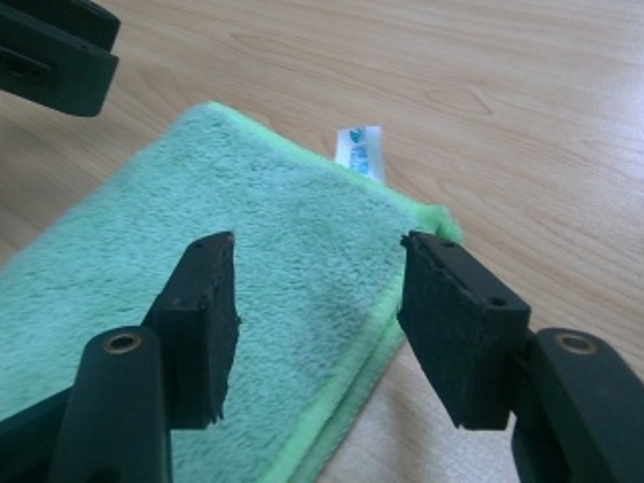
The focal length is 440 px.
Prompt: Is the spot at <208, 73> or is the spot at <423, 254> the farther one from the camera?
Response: The spot at <208, 73>.

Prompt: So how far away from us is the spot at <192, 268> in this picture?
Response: 8.0 cm.

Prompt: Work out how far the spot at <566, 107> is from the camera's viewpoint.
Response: 19.9 cm.

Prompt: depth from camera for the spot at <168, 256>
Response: 15.3 cm.

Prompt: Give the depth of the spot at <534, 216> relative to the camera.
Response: 16.4 cm.

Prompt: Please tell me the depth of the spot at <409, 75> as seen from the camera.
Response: 22.1 cm.

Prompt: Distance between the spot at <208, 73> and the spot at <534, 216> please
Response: 17.6 cm.

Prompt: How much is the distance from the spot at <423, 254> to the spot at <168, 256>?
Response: 9.9 cm.

